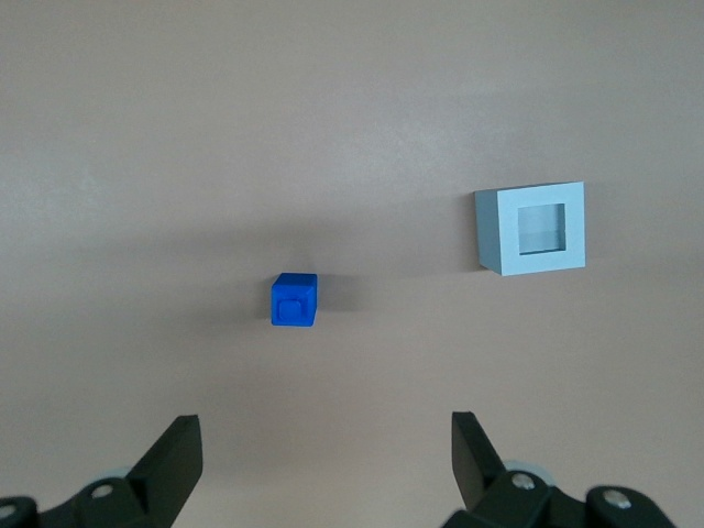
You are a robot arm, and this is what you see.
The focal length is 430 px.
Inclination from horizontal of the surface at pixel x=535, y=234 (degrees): 3
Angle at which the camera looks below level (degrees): 80
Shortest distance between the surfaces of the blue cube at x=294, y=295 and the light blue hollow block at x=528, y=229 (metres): 0.192
